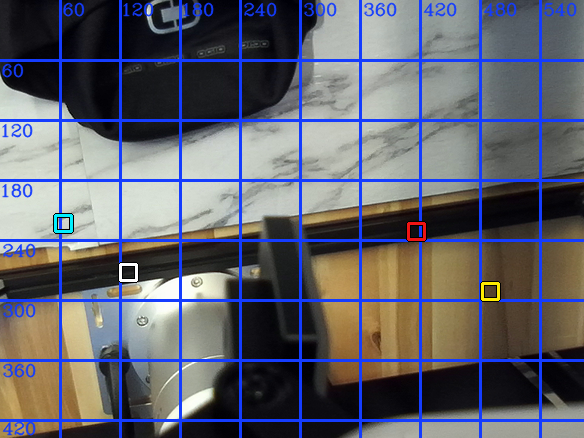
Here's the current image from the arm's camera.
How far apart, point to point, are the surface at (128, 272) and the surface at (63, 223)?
Around 64 millimeters

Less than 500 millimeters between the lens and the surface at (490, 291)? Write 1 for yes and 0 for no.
0

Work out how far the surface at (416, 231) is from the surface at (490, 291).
Around 98 millimeters

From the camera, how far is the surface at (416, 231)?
Around 646 millimeters

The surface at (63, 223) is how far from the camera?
Around 584 millimeters

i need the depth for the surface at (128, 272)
Around 606 millimeters

